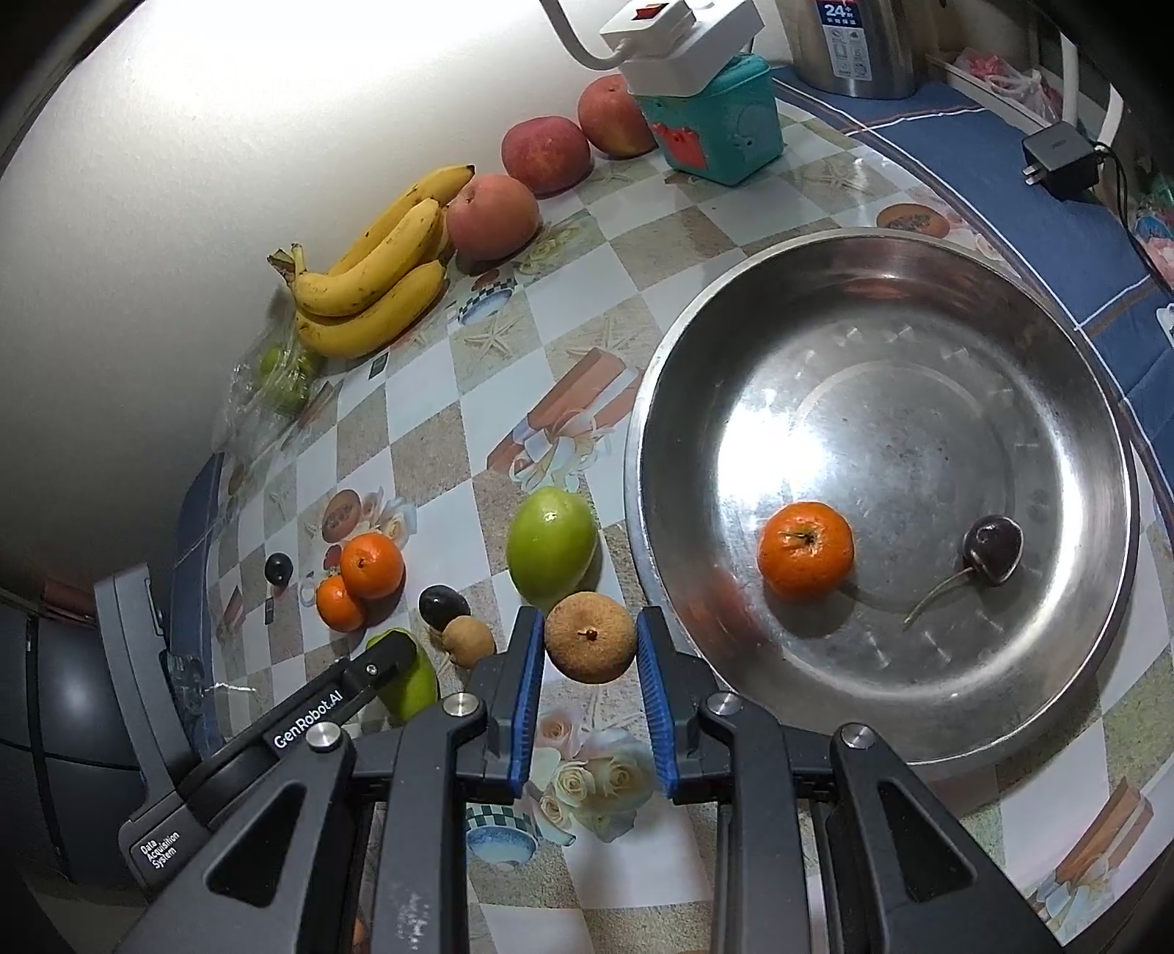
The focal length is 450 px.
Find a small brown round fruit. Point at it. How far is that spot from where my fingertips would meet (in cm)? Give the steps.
Where the fingertips would meet: at (588, 628), depth ~ 12.9 cm
Small brown round fruit: at (588, 627), depth ~ 11.3 cm
Forward = object depth - fingertip depth = 11.3 - 12.9 = -1.6 cm
Right of the fingertips ~ 0.0 cm
Down from the fingertips ~ -0.5 cm
Distance = sqrt(forward**2 + right**2 + down**2) = sqrt((-1.6)**2 + 0.0**2 + (-0.5)**2) = 1.7 cm
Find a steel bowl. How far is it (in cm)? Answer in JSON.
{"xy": [878, 376], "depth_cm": 17.1}
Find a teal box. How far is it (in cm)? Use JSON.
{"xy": [719, 133], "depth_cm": 19.9}
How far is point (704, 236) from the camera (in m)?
0.23
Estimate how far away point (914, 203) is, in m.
0.18
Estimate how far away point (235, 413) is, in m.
0.43
